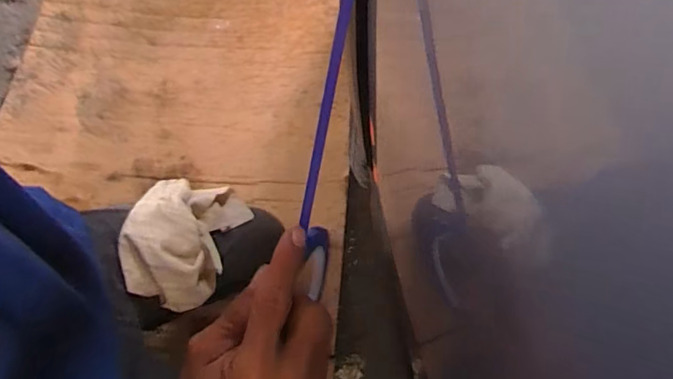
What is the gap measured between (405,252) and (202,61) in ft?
2.040

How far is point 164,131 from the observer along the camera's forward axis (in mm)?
943

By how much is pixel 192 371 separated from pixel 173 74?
2.850ft

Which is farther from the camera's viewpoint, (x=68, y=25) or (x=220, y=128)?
(x=68, y=25)

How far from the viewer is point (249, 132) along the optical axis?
3.119 ft

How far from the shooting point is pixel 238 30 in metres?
1.066

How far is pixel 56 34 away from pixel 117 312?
0.764 metres

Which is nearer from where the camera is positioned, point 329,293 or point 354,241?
point 329,293

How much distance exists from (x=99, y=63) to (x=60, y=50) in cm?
9.3

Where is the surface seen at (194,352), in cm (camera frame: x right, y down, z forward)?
(-8.1, 9.2, 27.3)

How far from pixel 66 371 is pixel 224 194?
0.304m

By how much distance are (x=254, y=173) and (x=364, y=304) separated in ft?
1.054

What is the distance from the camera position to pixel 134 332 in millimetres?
560

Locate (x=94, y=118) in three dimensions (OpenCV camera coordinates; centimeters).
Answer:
(-48.3, -14.2, 95.8)

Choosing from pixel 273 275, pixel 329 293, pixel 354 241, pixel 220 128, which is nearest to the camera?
pixel 273 275

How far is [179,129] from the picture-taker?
3.106ft

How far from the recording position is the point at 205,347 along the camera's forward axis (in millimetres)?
272

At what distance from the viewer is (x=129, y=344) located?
1.805ft

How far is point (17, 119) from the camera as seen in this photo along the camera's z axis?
945 millimetres

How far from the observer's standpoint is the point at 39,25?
1044mm

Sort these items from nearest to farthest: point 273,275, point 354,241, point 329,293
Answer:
point 273,275
point 329,293
point 354,241

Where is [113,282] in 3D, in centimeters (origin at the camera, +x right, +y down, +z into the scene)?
(-27.4, 11.4, 59.0)

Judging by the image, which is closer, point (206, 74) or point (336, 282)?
point (336, 282)
